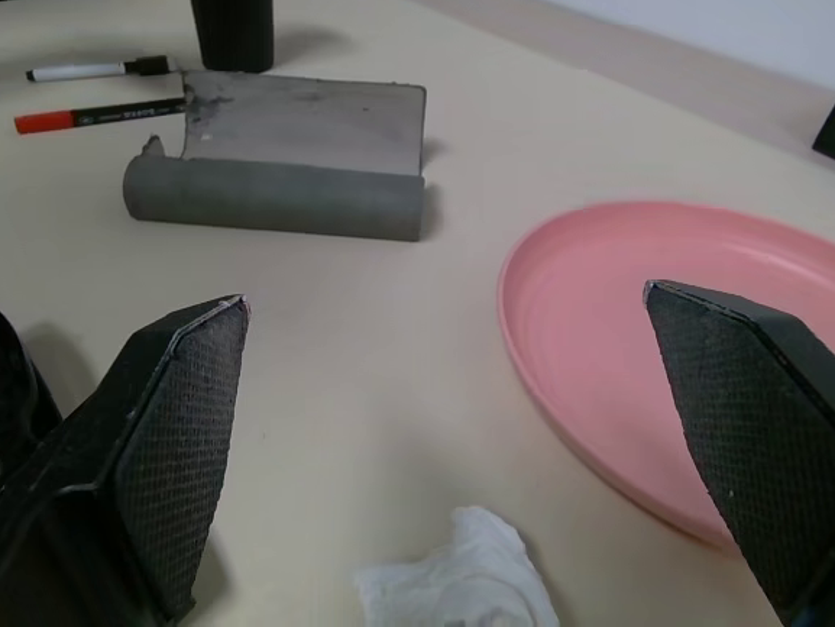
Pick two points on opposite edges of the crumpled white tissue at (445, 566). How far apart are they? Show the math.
Actual span ≈ 4.7 cm
Opposite edges: (369, 566), (534, 566)
Apparent span = 534 − 369 = 165 px
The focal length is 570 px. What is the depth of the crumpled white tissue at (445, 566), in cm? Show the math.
Depth = focal length × actual span / apparent span = 570 × 4.7 / 165 = 16.2 cm
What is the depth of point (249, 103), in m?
0.34
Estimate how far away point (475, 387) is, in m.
0.22
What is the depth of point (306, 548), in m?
0.17
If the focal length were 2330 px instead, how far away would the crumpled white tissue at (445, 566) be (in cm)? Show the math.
Depth = focal length × actual span / apparent span = 2330 × 4.7 / 165 = 66.4 cm
